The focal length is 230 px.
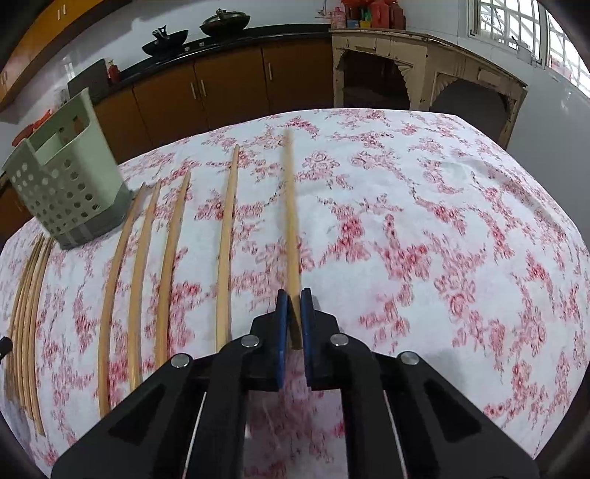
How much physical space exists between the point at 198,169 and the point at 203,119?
119.3cm

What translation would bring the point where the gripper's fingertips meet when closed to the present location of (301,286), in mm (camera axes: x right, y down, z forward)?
(3, -8, 9)

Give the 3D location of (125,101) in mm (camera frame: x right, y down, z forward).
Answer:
(-976, -797, 857)

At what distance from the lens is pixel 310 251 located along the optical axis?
0.156 metres

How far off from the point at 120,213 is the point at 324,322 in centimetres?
22.8

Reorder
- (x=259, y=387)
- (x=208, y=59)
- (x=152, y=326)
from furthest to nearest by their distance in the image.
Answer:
(x=208, y=59) → (x=152, y=326) → (x=259, y=387)

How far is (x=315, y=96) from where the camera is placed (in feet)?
4.013

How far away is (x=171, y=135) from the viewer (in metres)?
1.143

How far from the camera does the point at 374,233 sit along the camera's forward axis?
163 millimetres

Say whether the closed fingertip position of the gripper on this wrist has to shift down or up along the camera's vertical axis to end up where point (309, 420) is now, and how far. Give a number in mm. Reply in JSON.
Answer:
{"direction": "down", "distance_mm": 55}

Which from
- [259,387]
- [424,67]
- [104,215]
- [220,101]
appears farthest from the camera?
[220,101]

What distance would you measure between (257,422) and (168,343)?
72mm

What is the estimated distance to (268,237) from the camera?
16.5 cm

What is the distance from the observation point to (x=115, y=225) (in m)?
0.187

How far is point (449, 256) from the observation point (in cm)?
14.4

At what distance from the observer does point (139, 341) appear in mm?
115

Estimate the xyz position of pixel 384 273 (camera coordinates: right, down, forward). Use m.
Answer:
(0.059, 0.023, 0.141)

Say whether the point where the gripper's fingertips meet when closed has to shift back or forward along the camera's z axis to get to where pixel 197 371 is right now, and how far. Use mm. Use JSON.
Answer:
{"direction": "back", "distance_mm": 64}

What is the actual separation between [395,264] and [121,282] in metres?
0.212

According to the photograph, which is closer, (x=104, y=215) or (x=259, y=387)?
(x=259, y=387)

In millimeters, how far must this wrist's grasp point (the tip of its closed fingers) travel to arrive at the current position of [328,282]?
24

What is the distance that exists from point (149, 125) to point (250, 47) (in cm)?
74.2

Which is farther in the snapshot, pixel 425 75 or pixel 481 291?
pixel 425 75

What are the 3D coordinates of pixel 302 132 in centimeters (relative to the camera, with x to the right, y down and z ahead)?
(1.0, -14.0, 27.5)

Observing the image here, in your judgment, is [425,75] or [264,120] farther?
[425,75]

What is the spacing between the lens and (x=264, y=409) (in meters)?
0.093

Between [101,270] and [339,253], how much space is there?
0.684ft
